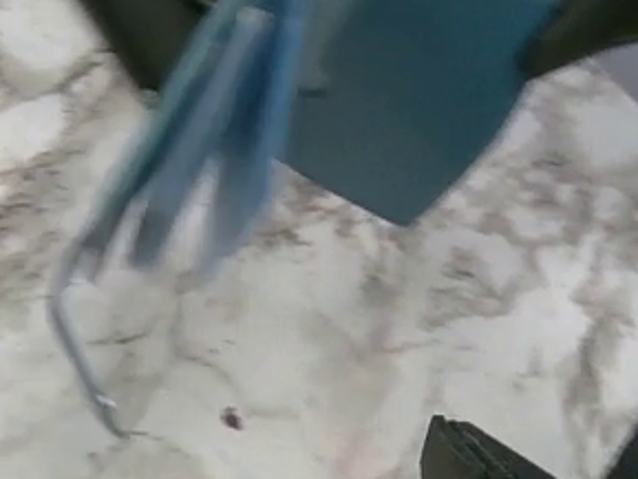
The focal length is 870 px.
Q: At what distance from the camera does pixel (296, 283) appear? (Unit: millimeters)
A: 397
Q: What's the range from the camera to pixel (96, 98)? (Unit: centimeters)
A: 39.8
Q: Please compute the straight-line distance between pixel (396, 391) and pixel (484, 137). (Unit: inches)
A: 6.6
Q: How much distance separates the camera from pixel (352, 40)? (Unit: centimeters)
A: 24.6
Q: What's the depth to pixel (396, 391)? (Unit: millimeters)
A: 392
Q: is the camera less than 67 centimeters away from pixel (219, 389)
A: Yes
